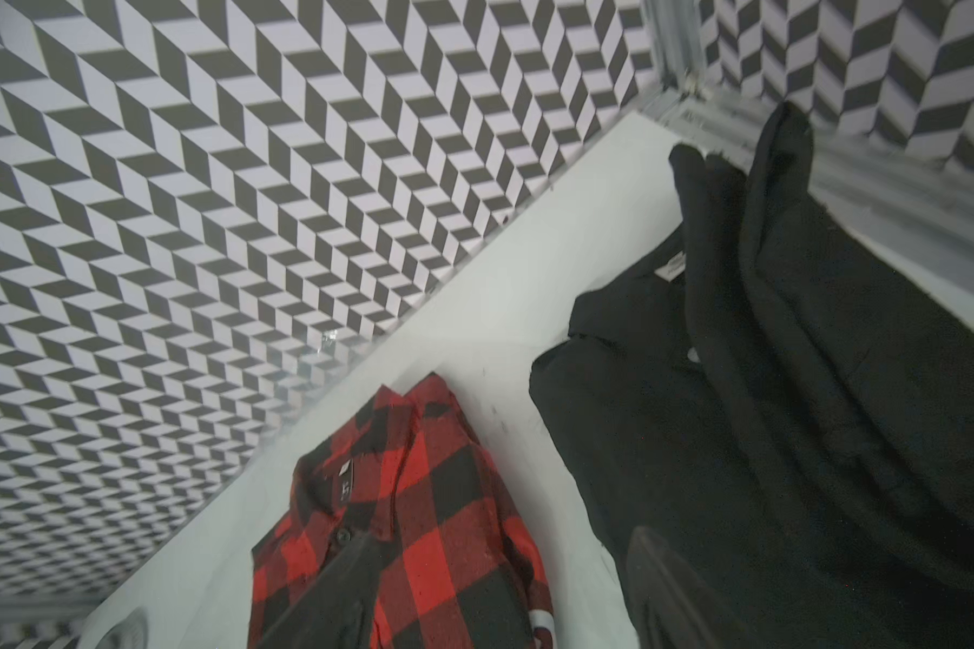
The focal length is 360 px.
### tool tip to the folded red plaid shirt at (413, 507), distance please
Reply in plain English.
187 millimetres.

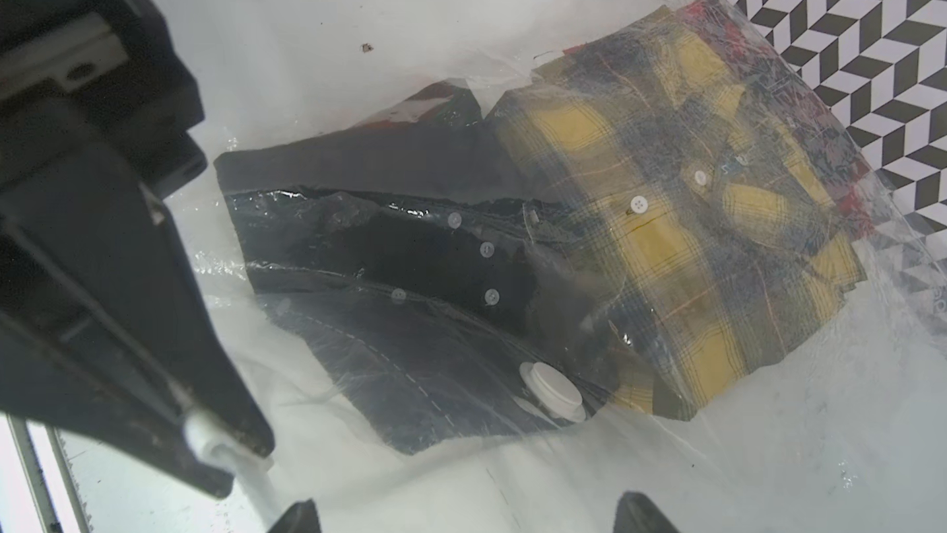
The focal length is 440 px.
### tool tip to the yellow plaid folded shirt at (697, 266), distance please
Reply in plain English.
324 millimetres.

